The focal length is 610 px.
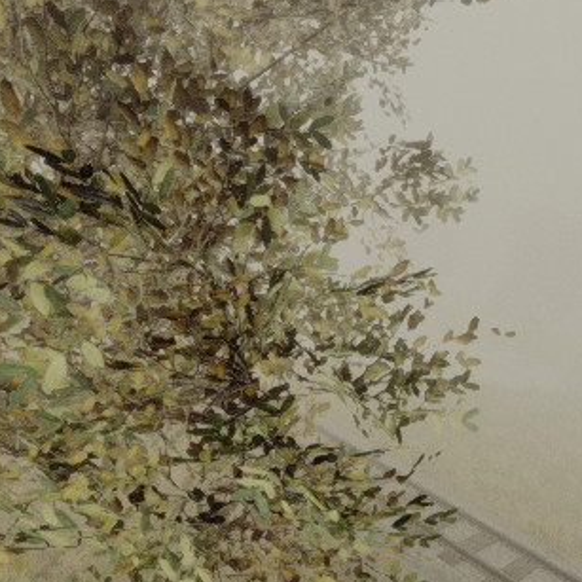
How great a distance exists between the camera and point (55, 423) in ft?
8.82

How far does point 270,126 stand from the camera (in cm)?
287

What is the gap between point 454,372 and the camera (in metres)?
33.5

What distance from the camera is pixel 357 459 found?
3.05m

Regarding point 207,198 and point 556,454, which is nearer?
point 207,198

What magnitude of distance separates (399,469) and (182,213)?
15.5 metres

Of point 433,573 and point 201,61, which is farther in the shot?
point 433,573

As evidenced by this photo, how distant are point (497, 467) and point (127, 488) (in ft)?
60.7

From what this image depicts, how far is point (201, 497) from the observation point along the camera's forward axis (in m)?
2.78

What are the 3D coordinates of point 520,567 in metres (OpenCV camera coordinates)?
(4.89, 5.81, 12.72)

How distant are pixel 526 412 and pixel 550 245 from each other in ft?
78.3

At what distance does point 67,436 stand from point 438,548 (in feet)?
39.9

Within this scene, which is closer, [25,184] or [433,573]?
[25,184]

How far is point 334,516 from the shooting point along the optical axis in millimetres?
2433

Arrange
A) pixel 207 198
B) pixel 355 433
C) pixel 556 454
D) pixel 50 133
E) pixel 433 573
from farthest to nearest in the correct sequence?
1. pixel 556 454
2. pixel 355 433
3. pixel 433 573
4. pixel 50 133
5. pixel 207 198

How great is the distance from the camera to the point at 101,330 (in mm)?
2261

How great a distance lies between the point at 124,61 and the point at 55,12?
33 cm

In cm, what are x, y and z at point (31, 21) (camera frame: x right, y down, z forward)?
(-109, -115, 264)

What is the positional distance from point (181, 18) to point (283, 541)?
2.67 meters

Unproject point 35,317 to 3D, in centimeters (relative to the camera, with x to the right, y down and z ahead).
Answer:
(-108, 10, 273)

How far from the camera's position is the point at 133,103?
280 cm

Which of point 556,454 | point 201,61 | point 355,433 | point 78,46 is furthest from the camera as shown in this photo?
point 556,454

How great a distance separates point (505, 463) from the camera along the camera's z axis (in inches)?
750
